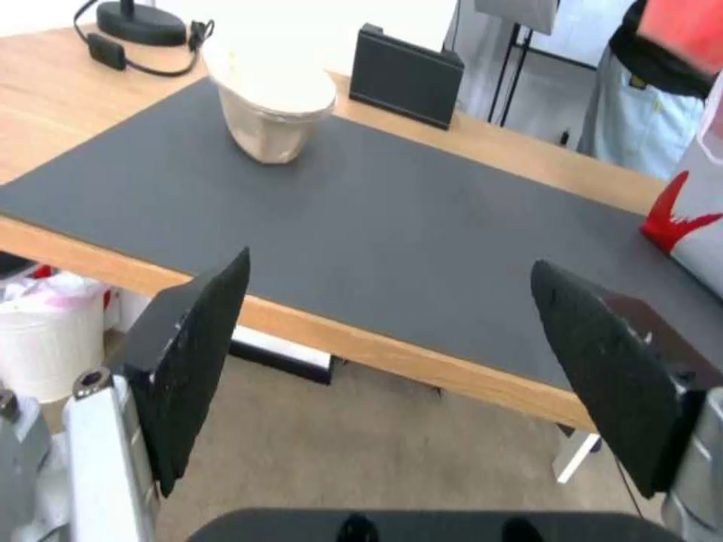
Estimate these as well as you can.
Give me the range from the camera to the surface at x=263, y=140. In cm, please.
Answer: 38.7
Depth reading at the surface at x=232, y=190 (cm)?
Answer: 36.5
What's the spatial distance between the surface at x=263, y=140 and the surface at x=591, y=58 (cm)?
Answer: 286.9
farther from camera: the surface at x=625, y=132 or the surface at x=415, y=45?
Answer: surface at x=625, y=132
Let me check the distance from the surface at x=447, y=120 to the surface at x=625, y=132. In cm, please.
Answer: 83.8
